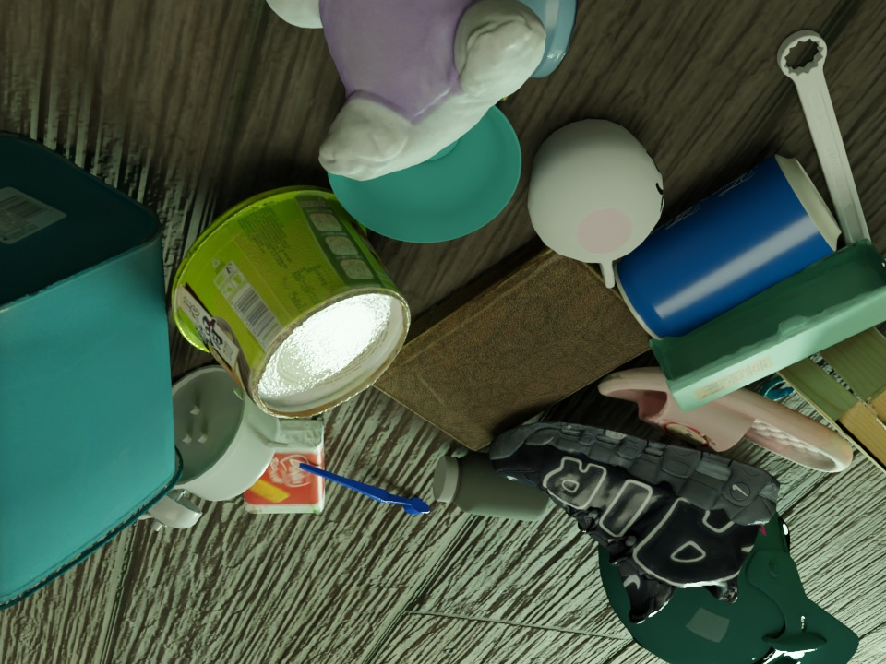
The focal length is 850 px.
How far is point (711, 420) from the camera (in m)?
0.696
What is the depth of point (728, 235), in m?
0.572
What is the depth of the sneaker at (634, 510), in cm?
73.1
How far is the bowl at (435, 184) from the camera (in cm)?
54.7
